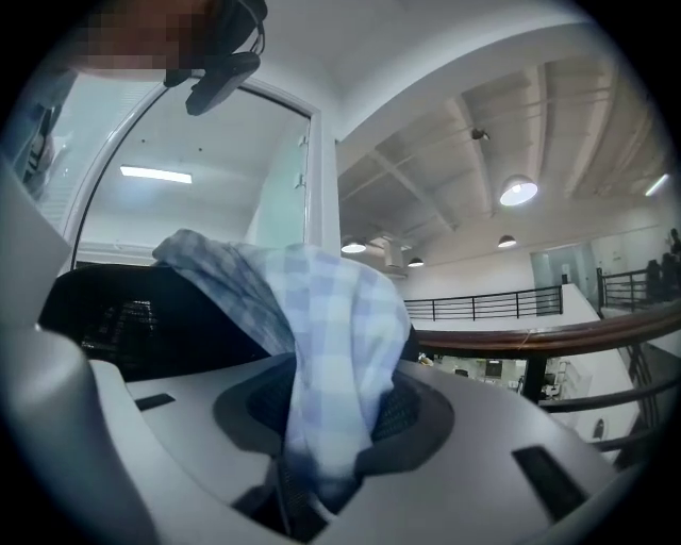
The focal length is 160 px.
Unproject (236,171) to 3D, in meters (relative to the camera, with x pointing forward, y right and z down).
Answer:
(2.077, -1.668, -1.645)

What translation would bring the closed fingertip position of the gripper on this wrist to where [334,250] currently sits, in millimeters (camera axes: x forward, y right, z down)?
(583, -17, -153)

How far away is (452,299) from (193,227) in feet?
22.35

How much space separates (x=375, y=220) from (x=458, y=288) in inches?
128.20

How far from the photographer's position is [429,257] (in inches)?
190.68

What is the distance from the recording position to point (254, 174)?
220.4cm

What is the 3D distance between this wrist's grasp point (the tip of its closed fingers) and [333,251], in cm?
59.9

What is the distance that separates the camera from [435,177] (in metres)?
2.60

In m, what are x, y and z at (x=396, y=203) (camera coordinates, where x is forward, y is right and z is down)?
(3.399, 1.284, -1.601)

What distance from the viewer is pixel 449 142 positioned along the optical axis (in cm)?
181.7

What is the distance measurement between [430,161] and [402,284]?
4087mm

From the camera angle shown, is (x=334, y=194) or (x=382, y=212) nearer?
(x=334, y=194)

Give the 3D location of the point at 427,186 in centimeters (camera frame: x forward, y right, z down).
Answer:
(286.4, 180.4, -180.6)

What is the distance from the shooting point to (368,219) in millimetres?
3986

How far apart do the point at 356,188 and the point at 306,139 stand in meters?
2.33

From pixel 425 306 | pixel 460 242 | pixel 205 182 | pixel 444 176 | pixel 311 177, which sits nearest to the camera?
pixel 311 177

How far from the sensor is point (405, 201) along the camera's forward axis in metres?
3.32

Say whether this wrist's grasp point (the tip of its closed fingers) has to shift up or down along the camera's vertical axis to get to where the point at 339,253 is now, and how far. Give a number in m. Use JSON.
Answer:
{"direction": "up", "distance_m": 0.141}

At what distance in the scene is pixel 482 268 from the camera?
12.293ft

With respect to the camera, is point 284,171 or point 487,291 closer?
point 284,171

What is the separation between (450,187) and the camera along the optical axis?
2.81 metres

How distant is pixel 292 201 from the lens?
30.23 inches

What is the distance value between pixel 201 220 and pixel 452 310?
22.435 ft

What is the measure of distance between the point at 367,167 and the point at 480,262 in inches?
162.68

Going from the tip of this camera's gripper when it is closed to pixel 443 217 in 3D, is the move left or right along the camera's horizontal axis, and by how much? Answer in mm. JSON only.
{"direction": "right", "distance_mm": 2743}

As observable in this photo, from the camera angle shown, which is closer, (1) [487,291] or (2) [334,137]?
(2) [334,137]

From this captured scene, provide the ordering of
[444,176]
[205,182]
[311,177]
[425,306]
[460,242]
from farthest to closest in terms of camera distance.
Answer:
[425,306] > [460,242] > [444,176] > [205,182] > [311,177]
